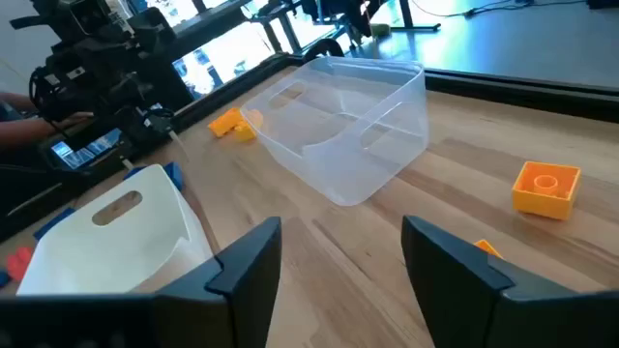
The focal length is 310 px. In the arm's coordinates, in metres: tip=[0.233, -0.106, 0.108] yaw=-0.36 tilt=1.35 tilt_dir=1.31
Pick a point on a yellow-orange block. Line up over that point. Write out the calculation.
Yellow-orange block: at (546, 187)
Where the gripper would land: below the image
Error right in the image ≈ 0.118 m
Error up in the image ≈ 0.090 m
Image right, in the arm's axes = (cos(yaw), sin(yaw)) = (cos(-0.36), sin(-0.36)) = (0.936, -0.352)
Image up, in the arm's axes = (-sin(yaw), cos(yaw)) = (0.352, 0.936)
Move = error right × image right + error up × image up = 0.118 × (0.936, -0.352) + 0.090 × (0.352, 0.936) = (0.142, 0.043) m
New position = tip + move = (0.233, -0.106) + (0.142, 0.043) = (0.375, -0.063) m
Length of the move = √(0.142² + 0.043²) = 0.148 m
Lined up to begin with (within 0.02 m)? 0.148 ≥ 0.02, so no
